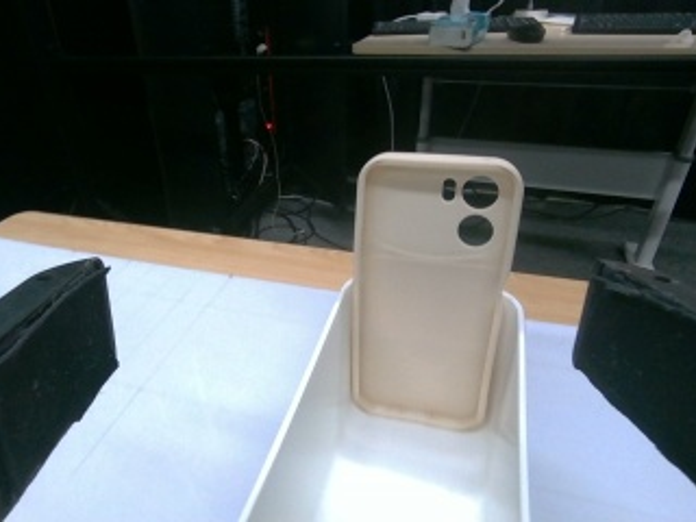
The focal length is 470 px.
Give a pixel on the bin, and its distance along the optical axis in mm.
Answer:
[312,425], 233 mm

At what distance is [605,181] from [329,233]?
973 millimetres

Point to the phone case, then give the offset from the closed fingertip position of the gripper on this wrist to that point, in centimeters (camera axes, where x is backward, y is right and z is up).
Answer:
[436, 294], offset (-16.5, 5.2, -1.3)

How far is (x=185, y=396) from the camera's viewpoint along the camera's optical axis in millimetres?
330

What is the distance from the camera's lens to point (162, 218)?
1605 millimetres

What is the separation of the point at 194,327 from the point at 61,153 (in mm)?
1371

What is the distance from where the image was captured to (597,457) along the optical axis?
298 mm

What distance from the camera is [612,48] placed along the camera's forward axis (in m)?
1.050

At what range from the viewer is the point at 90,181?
1.510 meters

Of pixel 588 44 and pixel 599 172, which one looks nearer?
pixel 588 44

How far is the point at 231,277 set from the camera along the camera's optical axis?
45.5 cm

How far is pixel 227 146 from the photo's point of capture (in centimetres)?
187.9

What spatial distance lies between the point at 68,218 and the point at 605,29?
1242 mm

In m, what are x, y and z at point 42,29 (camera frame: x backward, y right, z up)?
(-1.239, -0.855, 0.650)

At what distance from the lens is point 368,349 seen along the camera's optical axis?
11.93 inches

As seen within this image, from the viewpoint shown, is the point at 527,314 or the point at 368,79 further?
the point at 368,79

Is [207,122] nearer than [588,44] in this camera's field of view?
No

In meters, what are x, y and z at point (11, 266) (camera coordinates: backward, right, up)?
(-0.477, -0.364, -0.006)

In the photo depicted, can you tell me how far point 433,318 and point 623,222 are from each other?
196.6 cm
